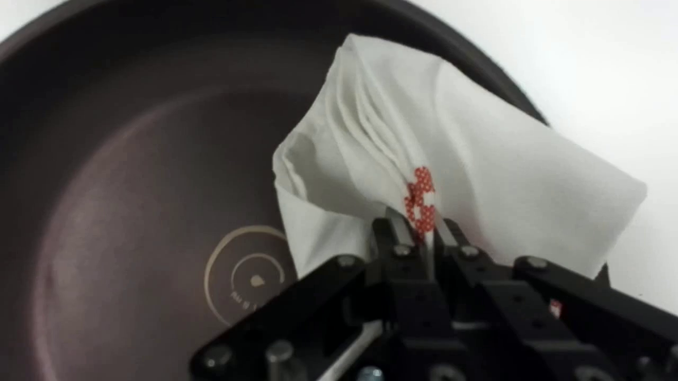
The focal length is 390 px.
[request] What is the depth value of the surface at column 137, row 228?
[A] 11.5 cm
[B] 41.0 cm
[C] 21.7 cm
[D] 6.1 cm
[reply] [C]
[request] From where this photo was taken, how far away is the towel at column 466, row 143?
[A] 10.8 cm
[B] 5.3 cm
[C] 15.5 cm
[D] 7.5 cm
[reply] [C]
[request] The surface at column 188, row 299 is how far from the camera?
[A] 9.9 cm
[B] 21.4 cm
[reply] [B]
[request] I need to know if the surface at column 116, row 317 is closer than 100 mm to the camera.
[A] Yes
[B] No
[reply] [B]
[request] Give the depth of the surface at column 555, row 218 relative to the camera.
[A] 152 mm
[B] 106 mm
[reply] [A]
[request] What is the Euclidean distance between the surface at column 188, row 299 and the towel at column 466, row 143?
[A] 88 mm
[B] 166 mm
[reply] [B]
